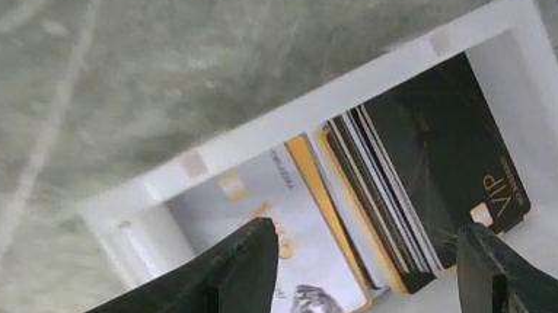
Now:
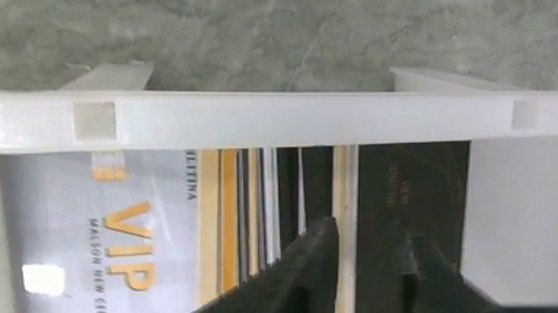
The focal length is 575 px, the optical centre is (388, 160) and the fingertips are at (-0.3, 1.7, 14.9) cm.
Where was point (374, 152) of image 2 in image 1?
[382, 103]
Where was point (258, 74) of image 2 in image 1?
[293, 79]
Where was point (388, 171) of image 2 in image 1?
[400, 112]
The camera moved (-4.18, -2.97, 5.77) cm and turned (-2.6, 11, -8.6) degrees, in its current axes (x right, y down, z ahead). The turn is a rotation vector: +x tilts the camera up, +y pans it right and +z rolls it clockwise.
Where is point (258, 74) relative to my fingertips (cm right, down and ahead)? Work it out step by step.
Match in image 1: (293, 79)
Lens distortion: small
Corrected for the turn = (293, 79) rotated by (2.6, -11, 8.6) degrees = (190, 25)
Disparity in x = 190 - 258 = -68 px
Pixels from centre = 190 - 388 = -198 px
Depth = (focal length * move right - pixels from centre * move ahead) / disparity = (575 * (-4.18) - (-198) * 5.77) / (-68) = (-2403.5 - (-1142.46)) / (-68) = -1261.04 / (-68) = 18.5 cm
Right of the camera = (x - centre x) * depth / focal length = (258 - 388) * 18.5 / 575 = -4.2 cm
Down from the camera = (y - centre y) * depth / focal length = (74 - 160) * 18.5 / 575 = -2.8 cm
From the fingertips = (right, down, depth) - fingertips = (-4.2, -2.8, 18.5) - (-0.3, 1.7, 14.9) = (-3.9, -4.5, 3.6) cm
Would closing now pinch that exact spot? no
